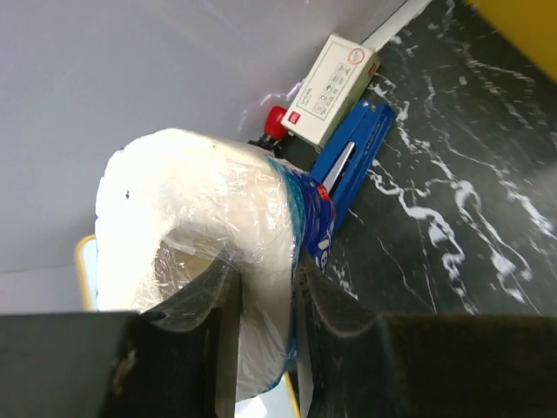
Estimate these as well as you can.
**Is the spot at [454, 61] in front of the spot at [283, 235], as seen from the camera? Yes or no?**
No

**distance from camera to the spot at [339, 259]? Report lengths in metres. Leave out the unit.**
0.394

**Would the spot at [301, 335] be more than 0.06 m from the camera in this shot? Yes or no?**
Yes

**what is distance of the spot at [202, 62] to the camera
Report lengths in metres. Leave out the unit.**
0.321

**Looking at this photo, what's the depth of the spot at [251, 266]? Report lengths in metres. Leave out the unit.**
0.128

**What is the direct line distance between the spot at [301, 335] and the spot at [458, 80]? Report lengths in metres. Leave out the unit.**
0.339

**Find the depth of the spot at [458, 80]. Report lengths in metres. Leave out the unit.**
0.336

